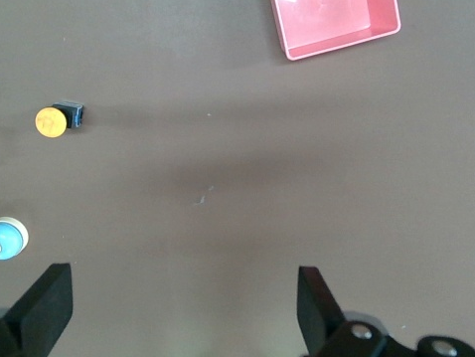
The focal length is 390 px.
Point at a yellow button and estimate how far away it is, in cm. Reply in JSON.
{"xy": [49, 119], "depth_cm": 48.8}
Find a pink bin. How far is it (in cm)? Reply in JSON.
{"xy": [334, 2], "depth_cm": 52.5}
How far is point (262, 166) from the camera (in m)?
0.583
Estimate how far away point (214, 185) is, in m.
0.589
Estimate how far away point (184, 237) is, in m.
0.610
